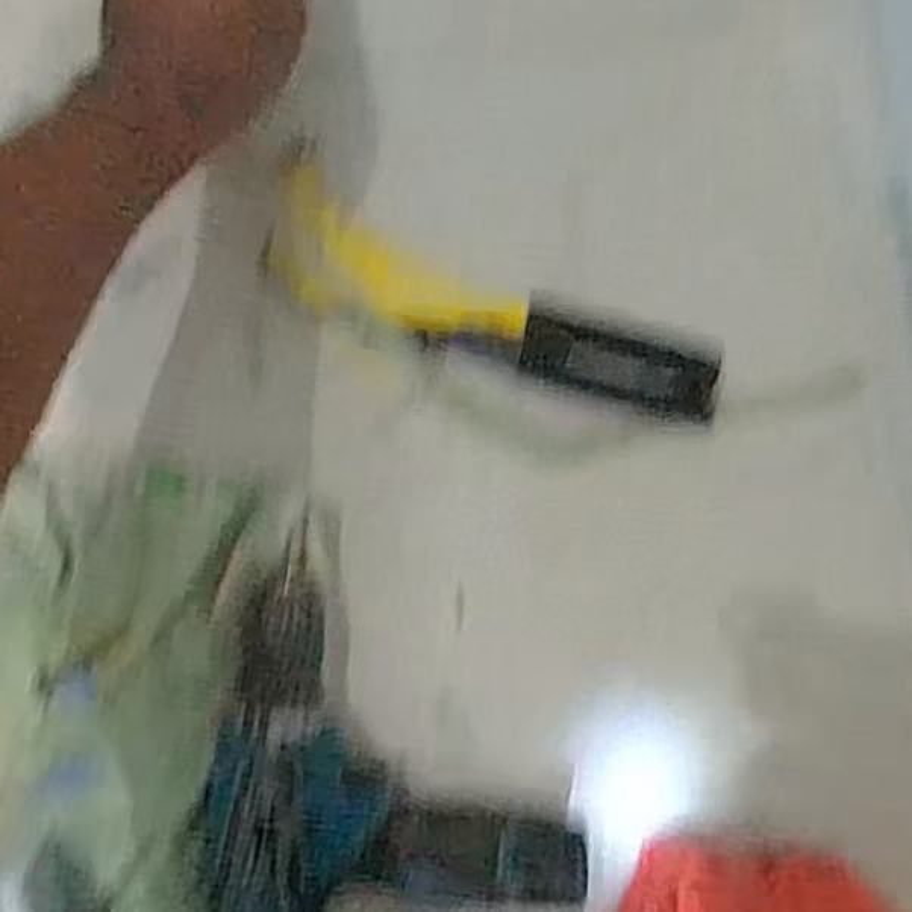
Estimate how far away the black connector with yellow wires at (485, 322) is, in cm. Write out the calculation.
Endpoints: (285, 219), (710, 422)
Physical size ≈ 24.5 cm
Size in pixels = sqrt((710 - 285)^2 + (422 - 219)^2) = 471 px
Focal length ≈ 950 px
Depth = focal length * physical size / size in pixels = 950 * 24.5 / 471 = 49.4 cm
